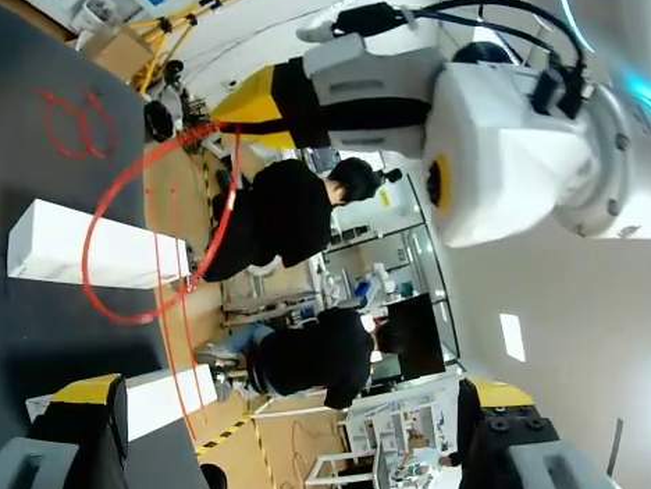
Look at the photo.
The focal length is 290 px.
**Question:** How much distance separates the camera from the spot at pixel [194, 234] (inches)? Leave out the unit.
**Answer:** 77.8

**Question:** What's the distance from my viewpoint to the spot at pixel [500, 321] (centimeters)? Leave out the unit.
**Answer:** 342.6

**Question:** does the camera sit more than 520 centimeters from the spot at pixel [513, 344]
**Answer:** No.

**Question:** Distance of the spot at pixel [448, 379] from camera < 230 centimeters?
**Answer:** No.

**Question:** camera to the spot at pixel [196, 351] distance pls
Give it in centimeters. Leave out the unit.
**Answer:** 158.8

